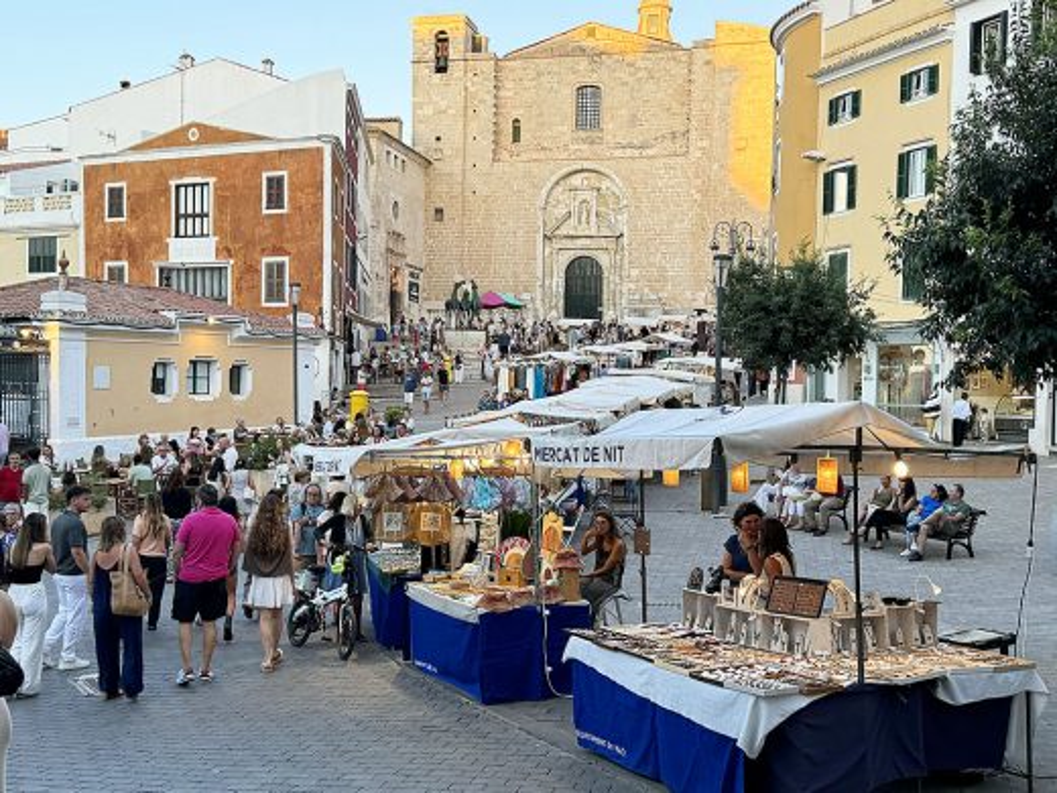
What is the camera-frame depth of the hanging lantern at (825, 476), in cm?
893.0
